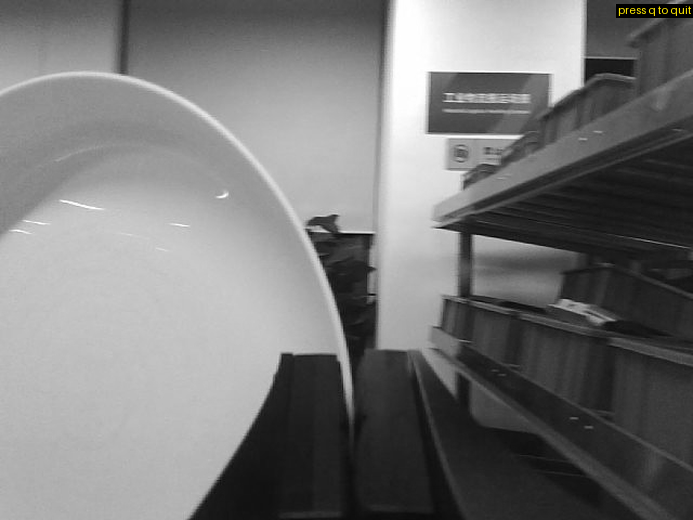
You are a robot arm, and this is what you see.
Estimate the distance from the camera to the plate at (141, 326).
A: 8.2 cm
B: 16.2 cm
B

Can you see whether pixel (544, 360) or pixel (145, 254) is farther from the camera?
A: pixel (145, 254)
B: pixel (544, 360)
B

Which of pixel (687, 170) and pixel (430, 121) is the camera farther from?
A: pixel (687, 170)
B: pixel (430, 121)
B

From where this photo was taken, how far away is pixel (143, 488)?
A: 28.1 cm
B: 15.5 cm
B

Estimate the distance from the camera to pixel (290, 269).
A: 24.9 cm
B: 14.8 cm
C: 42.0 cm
B

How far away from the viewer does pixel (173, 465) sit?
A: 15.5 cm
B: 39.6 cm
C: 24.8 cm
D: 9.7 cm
A

